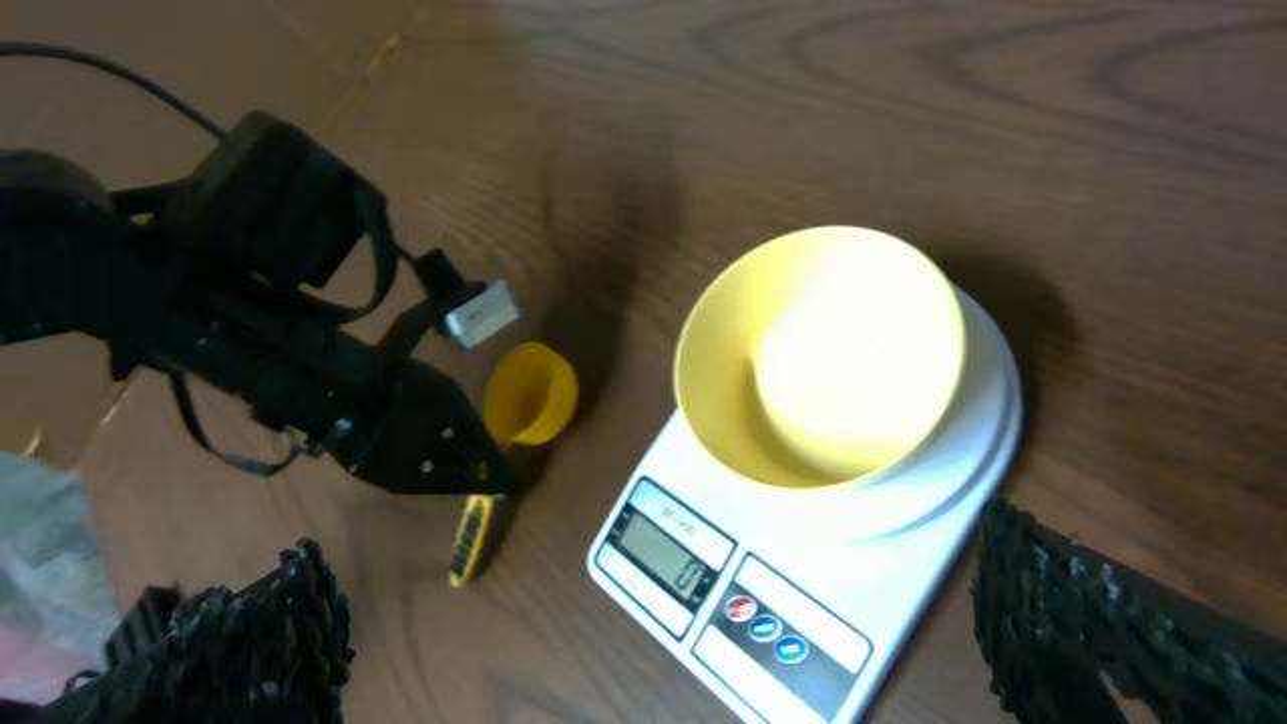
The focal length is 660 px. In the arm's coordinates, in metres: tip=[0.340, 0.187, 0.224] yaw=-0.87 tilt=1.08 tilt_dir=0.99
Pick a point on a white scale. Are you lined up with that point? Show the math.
White scale: pixel (775, 580)
Where the gripper would land if it went straight down: (899, 716)
Error right in the image: about -0.040 m
Error up in the image: about 0.053 m
Image right, in the arm's axes = (cos(yaw), sin(yaw)) = (cos(-0.87), sin(-0.87)) = (0.645, -0.764)
Image up, in the arm's axes = (-sin(yaw), cos(yaw)) = (0.764, 0.645)
Move = error right * image right + error up * image up = -0.040 * (0.645, -0.764) + 0.053 * (0.764, 0.645) = (0.015, 0.065) m
New position = tip + move = (0.340, 0.187) + (0.015, 0.065) = (0.355, 0.252) m
Distance to move = sqrt(0.015^2 + 0.065^2) = 0.067 m
Lined up (within 0.02 m)? 0.067 >= 0.02, so no
